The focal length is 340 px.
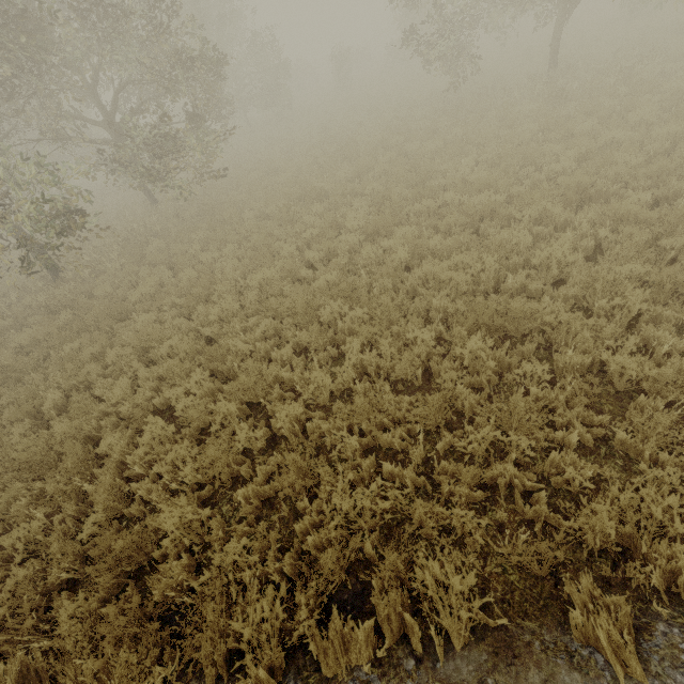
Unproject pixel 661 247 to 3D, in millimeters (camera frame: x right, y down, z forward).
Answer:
(5291, -1569, 5672)

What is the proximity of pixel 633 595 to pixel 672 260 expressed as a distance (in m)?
5.36

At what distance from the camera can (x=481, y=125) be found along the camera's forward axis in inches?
486

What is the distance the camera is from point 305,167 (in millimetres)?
14086

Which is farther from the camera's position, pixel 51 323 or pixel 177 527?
pixel 51 323

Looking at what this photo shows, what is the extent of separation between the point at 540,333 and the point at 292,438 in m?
4.02

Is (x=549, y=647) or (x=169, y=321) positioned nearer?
(x=549, y=647)

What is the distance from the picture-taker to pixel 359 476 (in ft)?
13.7

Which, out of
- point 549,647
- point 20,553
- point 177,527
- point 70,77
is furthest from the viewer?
point 70,77

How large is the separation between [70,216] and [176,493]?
917 centimetres

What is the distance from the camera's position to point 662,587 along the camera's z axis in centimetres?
288

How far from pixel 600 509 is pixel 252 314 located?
666cm

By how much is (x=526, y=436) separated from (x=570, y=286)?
115 inches

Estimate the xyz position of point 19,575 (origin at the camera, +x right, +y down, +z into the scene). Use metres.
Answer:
(-3.92, 2.84, 4.16)

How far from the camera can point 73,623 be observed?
3504 millimetres

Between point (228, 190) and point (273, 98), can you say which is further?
point (273, 98)

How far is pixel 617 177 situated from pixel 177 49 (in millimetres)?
13363

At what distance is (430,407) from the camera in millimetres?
4336

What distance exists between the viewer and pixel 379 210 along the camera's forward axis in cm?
995

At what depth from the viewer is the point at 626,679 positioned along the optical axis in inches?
94.7

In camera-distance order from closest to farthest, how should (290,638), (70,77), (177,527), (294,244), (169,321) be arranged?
(290,638) < (177,527) < (169,321) < (294,244) < (70,77)

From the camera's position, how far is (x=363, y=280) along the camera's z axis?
281 inches

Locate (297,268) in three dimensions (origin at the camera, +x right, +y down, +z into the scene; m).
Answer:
(-1.08, -1.79, 8.36)
